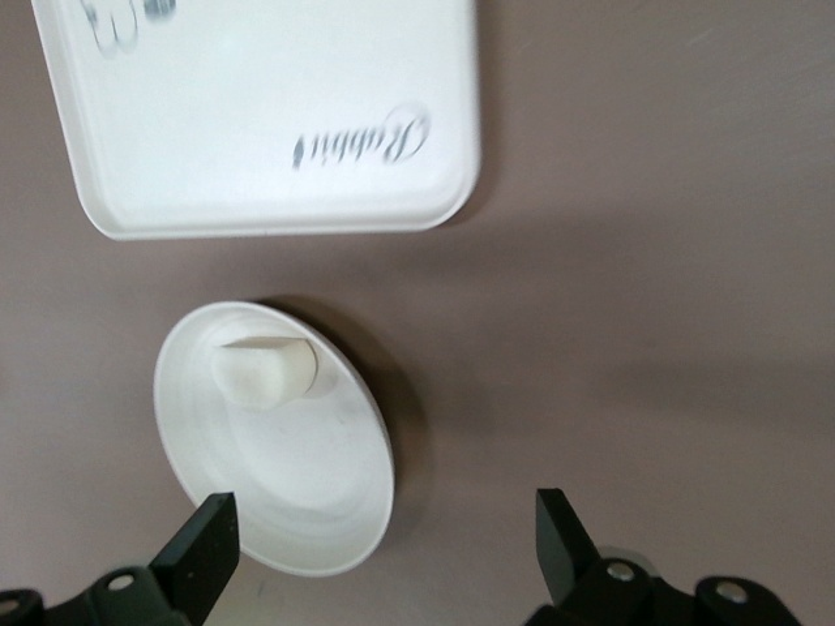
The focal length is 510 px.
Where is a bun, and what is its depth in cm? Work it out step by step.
Location: (265, 371)
Edge pixels: (213, 374), (317, 374)
Size in pixels = 317 - 213 = 104 px
Actual size ≈ 6.3 cm
Depth = focal length * actual size / size in pixels = 510 * 6.3 / 104 = 30.9 cm
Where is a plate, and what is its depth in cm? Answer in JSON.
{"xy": [294, 502], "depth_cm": 37.1}
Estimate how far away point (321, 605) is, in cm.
39.8
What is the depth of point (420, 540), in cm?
33.8
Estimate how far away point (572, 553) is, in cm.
11.4
